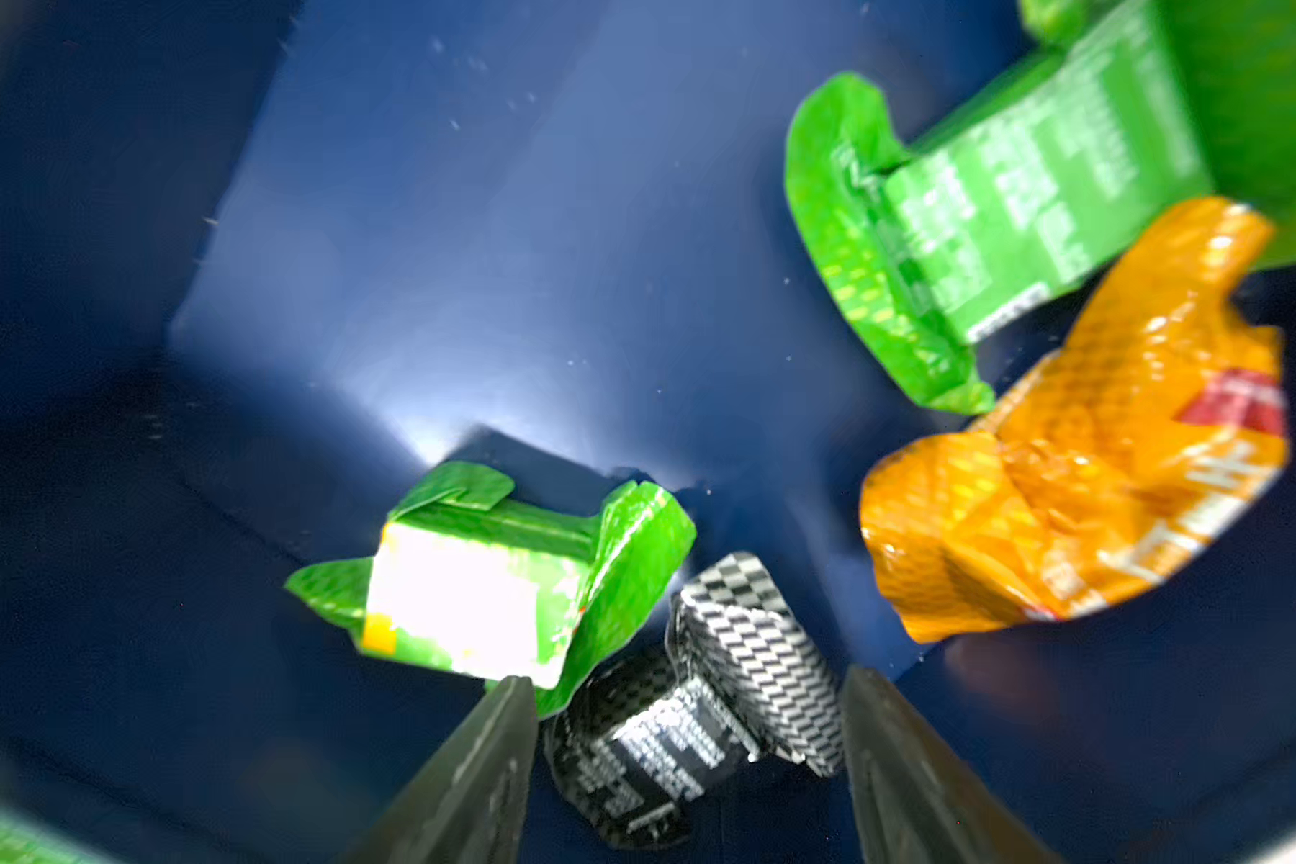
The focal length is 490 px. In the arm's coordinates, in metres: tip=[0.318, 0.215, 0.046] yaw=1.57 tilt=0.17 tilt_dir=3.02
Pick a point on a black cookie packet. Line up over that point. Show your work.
Black cookie packet: pixel (757, 643)
Where the gripper would land: (685, 649)
Error right in the image ≈ 0.015 m
Error up in the image ≈ 0.004 m
Image right, in the arm's axes = (cos(yaw), sin(yaw)) = (cos(1.57), sin(1.57)) = (0.001, 1.000)
Image up, in the arm's axes = (-sin(yaw), cos(yaw)) = (-1.000, 0.001)
Move = error right · image right + error up · image up = 0.015 · (0.001, 1.000) + 0.004 · (-1.000, 0.001) = (-0.004, 0.015) m
Goal = tip + move = (0.318, 0.215) + (-0.004, 0.015) = (0.314, 0.230) m
Distance to move = √((-0.004)² + 0.015²) = 0.016 m
Lined up already (within 0.02 m)? 0.016 < 0.02, so yes
